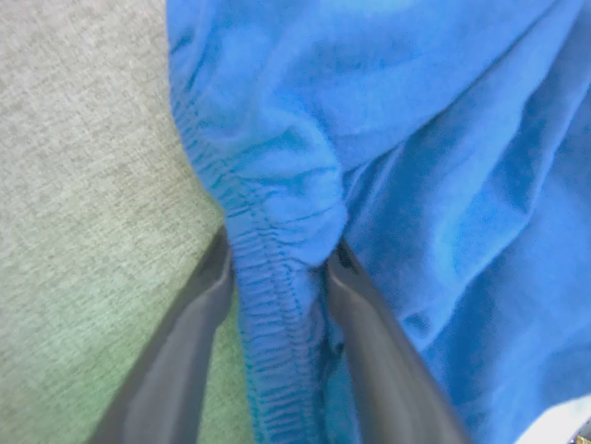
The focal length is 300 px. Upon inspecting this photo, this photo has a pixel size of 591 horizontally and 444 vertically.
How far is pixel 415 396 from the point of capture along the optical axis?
63 millimetres

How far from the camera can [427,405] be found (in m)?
0.061

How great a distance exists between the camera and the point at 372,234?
0.105 metres

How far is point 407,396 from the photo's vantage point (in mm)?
63

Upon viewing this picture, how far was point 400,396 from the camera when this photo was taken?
63 millimetres
